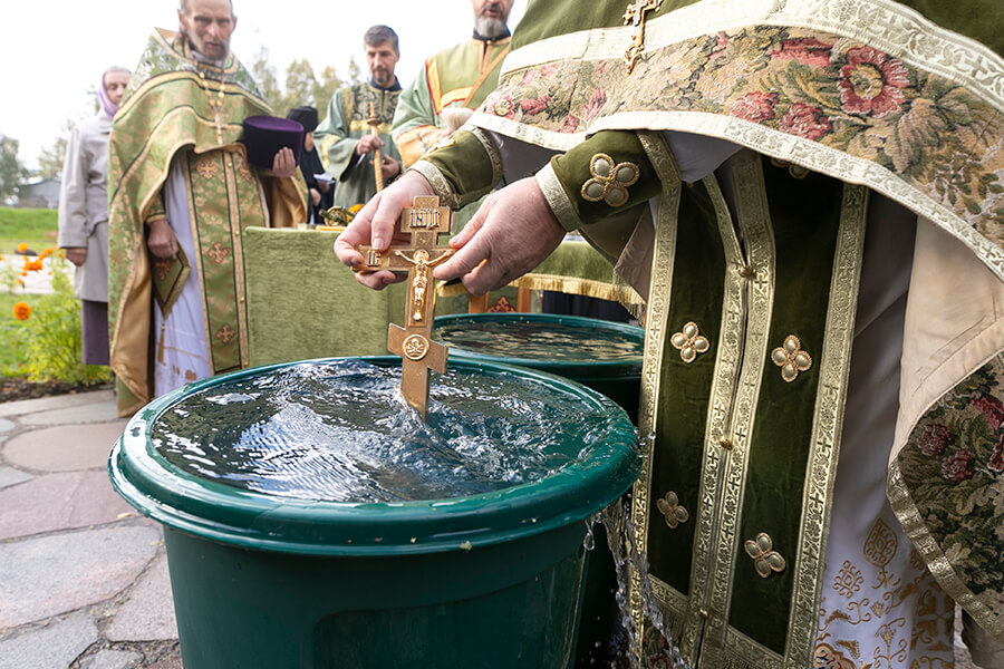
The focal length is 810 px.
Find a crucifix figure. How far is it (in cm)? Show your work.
Location: (417, 294)
Edges: (415, 199), (415, 408)
Apparent span = 408 - 199 = 209 px
Physical span ~ 25.0 cm
Depth = focal length * physical span / apparent span = 810 * 25.0 / 209 = 96.9 cm
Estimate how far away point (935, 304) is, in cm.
83.4
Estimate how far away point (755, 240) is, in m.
1.002
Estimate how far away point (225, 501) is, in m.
0.708
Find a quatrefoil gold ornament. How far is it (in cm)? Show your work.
Location: (609, 181)
Edges: (580, 192), (639, 168)
Apparent span = sqrt((639 - 580)**2 + (192 - 168)**2) = 64 px
Physical span ~ 6.9 cm
Depth = focal length * physical span / apparent span = 810 * 6.9 / 64 = 87.3 cm
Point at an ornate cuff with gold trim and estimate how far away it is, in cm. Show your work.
Location: (605, 176)
Edges: (549, 201), (667, 149)
Apparent span = sqrt((667 - 549)**2 + (201 - 149)**2) = 129 px
Physical span ~ 14.1 cm
Depth = focal length * physical span / apparent span = 810 * 14.1 / 129 = 88.5 cm
